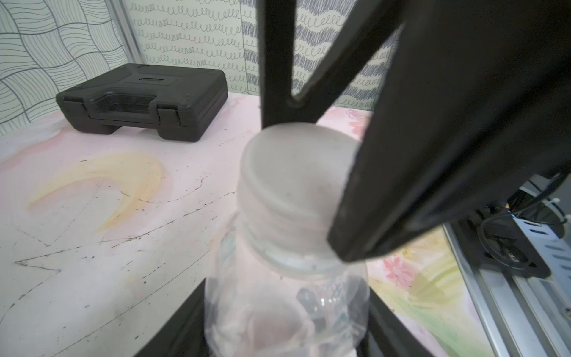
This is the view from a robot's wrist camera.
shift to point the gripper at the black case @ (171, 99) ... 178 mm to the left, 41 mm up
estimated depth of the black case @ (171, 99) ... 324 mm
